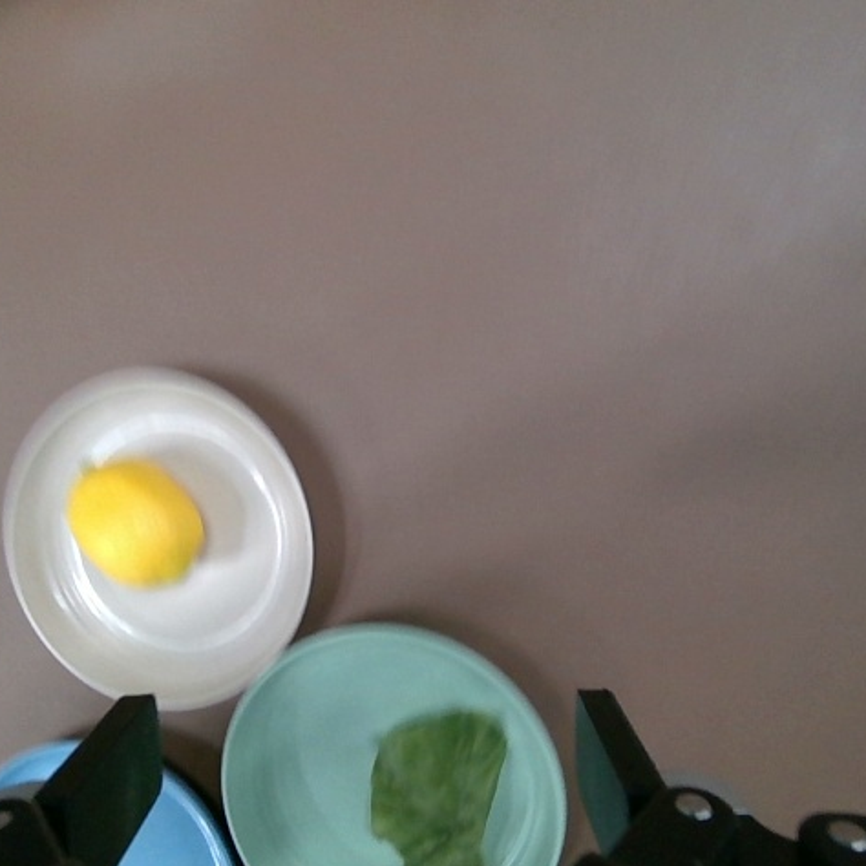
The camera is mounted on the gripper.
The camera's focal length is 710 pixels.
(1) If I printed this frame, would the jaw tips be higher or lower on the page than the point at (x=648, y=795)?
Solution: Higher
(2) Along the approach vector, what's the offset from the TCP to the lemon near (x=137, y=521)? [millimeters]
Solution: 216mm
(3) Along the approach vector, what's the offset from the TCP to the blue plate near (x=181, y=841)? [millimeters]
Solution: 257mm
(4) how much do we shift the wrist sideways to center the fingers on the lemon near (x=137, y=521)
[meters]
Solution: 0.135m to the left
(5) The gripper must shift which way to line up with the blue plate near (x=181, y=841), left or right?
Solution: Left
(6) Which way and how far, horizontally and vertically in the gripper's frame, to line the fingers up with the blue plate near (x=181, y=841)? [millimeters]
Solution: 135mm to the left, 225mm down
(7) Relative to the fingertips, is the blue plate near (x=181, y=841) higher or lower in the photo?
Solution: Lower
